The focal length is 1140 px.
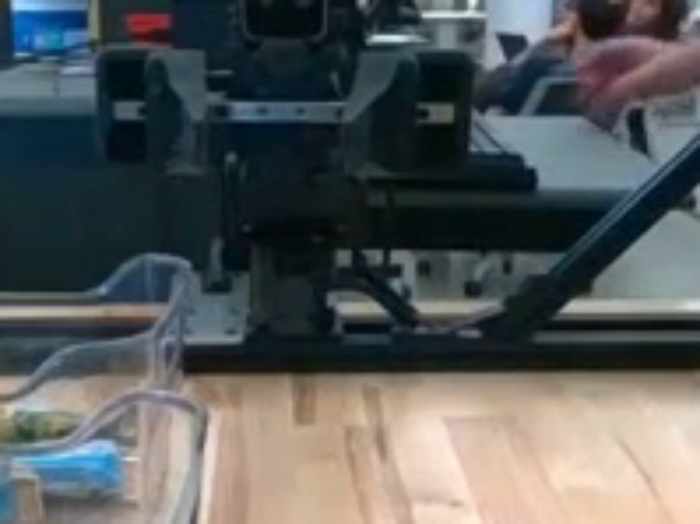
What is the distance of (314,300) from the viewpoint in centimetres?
70.0

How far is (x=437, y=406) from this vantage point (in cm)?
56.3

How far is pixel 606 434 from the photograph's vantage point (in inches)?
21.05

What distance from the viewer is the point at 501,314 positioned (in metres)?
0.689

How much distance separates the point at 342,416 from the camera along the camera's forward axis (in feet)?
1.801

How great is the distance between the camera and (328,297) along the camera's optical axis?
72.5cm

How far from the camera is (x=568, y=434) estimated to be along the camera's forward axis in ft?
1.756

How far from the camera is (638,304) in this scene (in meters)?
0.733

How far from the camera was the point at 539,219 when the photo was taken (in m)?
0.776

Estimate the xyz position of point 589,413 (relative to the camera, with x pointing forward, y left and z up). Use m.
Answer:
(0.562, -0.115, -0.075)
